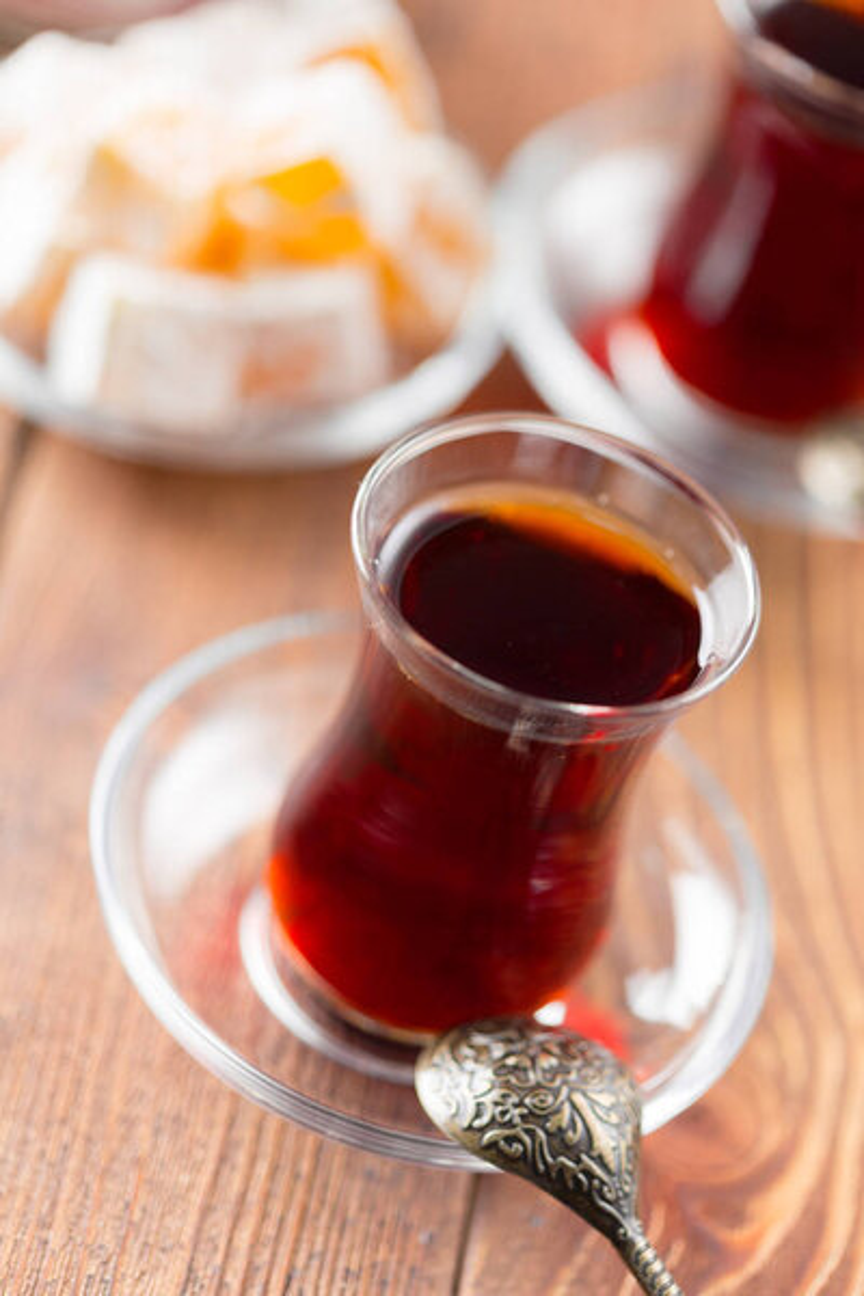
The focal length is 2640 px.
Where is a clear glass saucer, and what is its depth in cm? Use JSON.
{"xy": [234, 957], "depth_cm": 38.5}
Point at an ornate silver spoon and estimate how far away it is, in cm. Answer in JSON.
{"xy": [547, 1122], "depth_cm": 35.5}
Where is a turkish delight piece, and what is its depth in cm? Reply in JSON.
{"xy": [212, 342], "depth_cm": 45.3}
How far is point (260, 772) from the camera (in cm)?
41.7
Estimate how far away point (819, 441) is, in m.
0.494
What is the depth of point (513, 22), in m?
0.598
